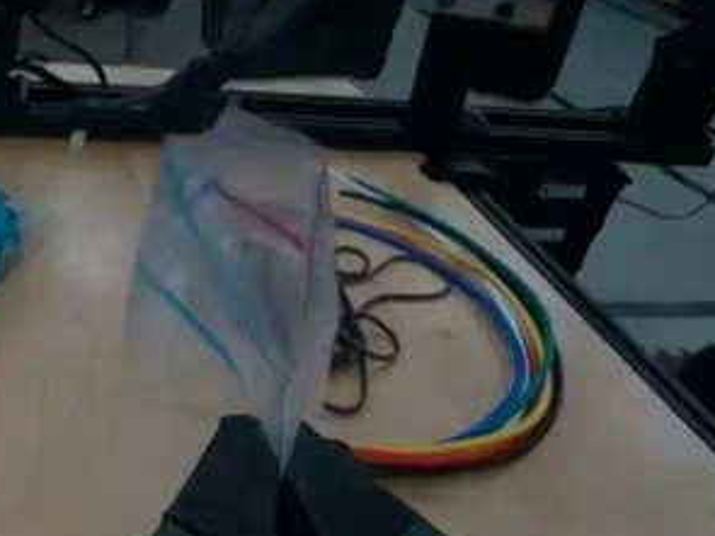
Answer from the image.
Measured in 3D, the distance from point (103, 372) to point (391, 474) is 138mm.
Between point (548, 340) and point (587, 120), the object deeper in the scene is point (587, 120).
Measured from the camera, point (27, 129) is 561mm away.
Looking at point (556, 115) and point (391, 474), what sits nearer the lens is point (391, 474).
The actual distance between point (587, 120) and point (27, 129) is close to 501mm.
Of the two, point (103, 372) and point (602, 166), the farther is point (602, 166).
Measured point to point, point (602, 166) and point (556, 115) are 62mm apart.
